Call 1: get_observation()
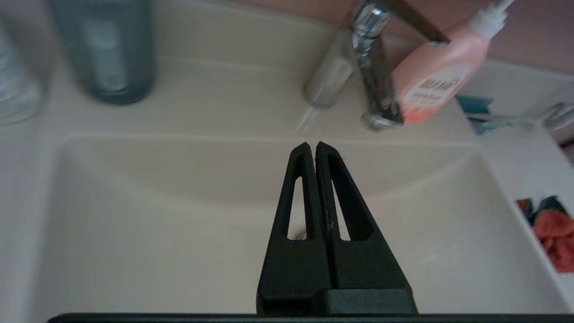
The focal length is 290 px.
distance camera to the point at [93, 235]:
285mm.
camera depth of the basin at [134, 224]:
336mm.
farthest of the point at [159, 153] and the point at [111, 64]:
The point at [159, 153].
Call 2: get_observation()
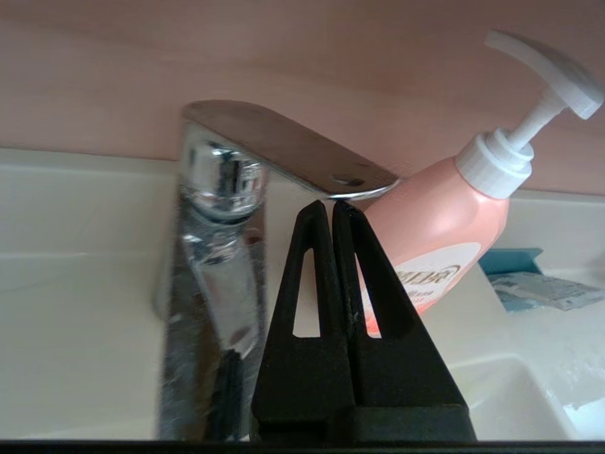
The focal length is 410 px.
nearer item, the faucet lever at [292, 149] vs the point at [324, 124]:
The faucet lever at [292, 149].
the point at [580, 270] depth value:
545mm.
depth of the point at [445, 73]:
260mm.
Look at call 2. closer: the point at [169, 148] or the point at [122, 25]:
The point at [122, 25].
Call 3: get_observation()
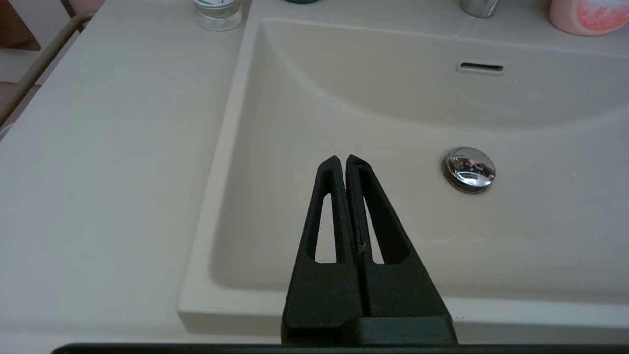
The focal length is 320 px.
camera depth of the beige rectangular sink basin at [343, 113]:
451mm.
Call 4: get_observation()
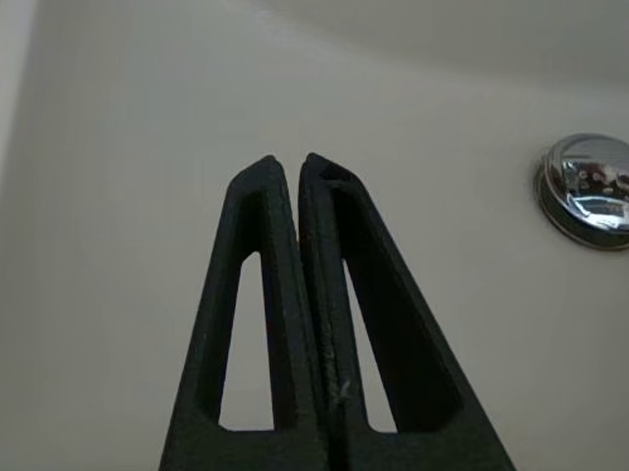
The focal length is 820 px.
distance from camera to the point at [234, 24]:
446mm.
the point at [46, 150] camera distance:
288mm.
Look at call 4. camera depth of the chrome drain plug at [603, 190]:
454mm.
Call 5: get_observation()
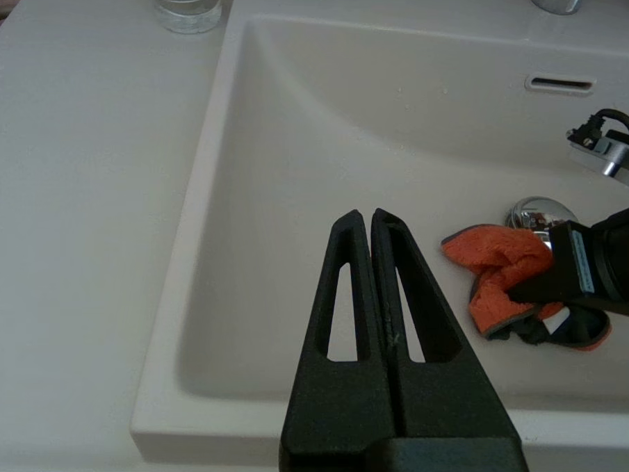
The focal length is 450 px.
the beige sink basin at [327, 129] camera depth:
438mm.
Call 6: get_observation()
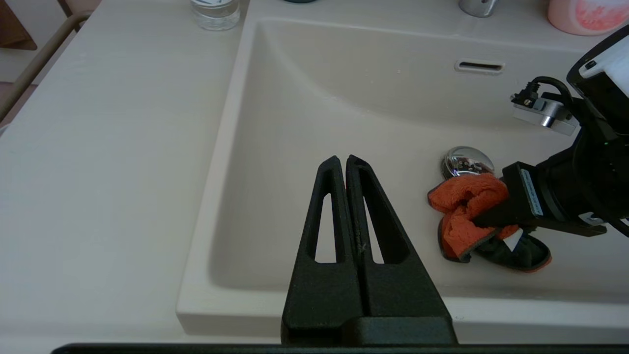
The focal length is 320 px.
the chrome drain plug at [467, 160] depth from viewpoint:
431mm.
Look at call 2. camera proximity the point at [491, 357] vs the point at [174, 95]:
The point at [174, 95].
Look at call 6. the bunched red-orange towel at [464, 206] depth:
363mm.
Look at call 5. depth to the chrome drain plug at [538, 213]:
427mm.
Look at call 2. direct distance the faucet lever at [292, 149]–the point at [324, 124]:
133mm.
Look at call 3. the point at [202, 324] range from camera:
205mm.
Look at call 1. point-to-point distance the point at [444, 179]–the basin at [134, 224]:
484mm.
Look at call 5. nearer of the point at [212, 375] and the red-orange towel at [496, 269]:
The point at [212, 375].
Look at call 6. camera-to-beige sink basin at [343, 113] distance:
451mm.
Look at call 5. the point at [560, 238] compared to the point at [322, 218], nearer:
The point at [560, 238].
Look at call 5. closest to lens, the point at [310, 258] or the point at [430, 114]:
The point at [310, 258].
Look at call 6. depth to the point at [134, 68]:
386mm.
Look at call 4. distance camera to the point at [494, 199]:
456mm.
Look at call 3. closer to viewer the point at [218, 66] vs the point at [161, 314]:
The point at [161, 314].
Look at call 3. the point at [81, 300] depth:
250mm.
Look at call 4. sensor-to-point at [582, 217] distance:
446mm.
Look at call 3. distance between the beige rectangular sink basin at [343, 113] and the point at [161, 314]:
330mm.
